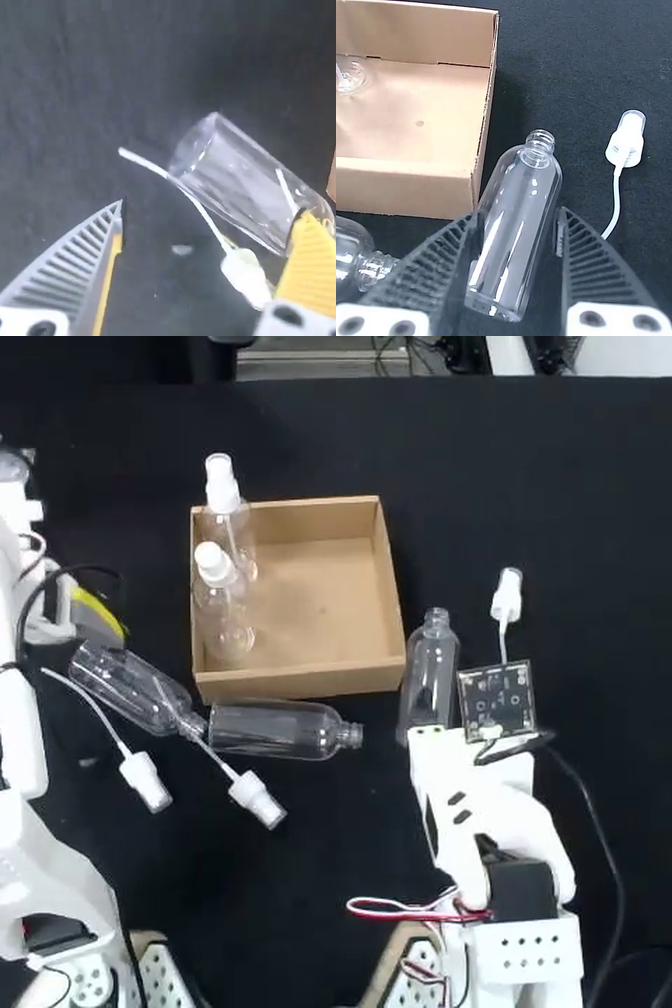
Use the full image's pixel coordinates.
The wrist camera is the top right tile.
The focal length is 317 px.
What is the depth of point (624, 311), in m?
0.079
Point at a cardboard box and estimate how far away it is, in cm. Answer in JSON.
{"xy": [391, 186], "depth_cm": 16.2}
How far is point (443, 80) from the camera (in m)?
0.265
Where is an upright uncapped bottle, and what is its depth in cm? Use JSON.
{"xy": [528, 174], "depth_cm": 18.0}
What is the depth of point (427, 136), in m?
0.234
